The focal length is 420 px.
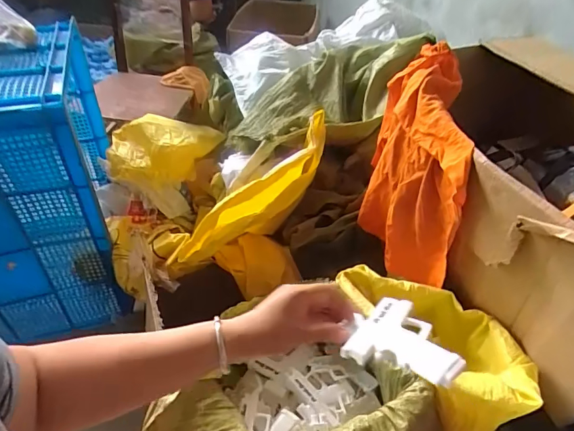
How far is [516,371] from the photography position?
0.74 meters

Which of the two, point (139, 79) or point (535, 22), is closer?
point (535, 22)

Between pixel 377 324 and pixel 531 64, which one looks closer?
pixel 377 324

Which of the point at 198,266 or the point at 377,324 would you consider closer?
the point at 377,324

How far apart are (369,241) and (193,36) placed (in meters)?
1.22

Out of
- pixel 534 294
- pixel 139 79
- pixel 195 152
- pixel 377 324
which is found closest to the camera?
pixel 377 324

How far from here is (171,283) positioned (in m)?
1.03

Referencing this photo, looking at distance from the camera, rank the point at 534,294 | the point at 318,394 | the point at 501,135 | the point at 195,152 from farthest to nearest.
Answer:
1. the point at 195,152
2. the point at 501,135
3. the point at 318,394
4. the point at 534,294

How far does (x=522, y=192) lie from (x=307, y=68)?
0.83m

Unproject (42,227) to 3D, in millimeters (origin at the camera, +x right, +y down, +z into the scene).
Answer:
(-587, 28, 1001)

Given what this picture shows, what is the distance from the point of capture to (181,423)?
0.62 metres

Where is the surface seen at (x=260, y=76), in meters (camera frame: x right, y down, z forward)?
(-0.084, -0.450, 1.349)

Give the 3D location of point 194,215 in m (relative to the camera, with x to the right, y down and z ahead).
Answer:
(-0.282, 0.001, 1.275)

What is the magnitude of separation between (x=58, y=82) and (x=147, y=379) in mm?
769

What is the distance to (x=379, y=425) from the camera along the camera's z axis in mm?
646

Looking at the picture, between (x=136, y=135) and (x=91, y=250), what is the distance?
0.33m

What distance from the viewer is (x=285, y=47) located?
1406 millimetres

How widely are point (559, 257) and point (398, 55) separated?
0.81m

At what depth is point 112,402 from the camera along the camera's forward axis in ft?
1.34

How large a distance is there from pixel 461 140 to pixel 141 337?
0.60m

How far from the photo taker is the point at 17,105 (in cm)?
80.0

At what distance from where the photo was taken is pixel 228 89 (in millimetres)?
1412

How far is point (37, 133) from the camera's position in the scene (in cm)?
83.2
